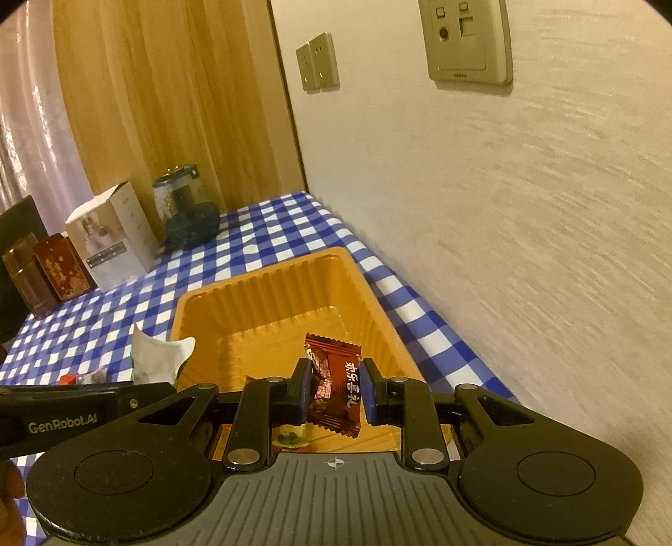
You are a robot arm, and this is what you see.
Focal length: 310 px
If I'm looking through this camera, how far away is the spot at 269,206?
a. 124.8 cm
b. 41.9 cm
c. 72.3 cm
c.
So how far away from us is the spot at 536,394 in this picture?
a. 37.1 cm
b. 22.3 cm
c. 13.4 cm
b.
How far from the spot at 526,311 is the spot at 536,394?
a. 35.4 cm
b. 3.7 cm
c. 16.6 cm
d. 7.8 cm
d.
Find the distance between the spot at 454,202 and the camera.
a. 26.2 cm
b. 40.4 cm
a.
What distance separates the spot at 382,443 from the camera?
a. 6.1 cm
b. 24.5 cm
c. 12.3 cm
b.
